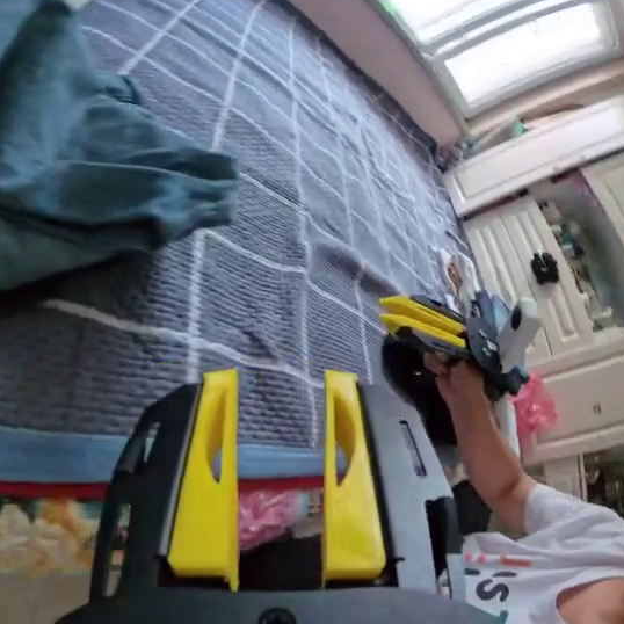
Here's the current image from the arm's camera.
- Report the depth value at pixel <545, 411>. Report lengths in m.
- approximately 1.273 m
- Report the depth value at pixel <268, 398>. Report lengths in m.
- approximately 0.372 m
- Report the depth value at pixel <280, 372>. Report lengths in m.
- approximately 0.404 m
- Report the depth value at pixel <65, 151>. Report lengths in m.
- approximately 0.202 m
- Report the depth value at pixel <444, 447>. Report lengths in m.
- approximately 0.745 m
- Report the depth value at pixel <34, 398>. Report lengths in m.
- approximately 0.184 m
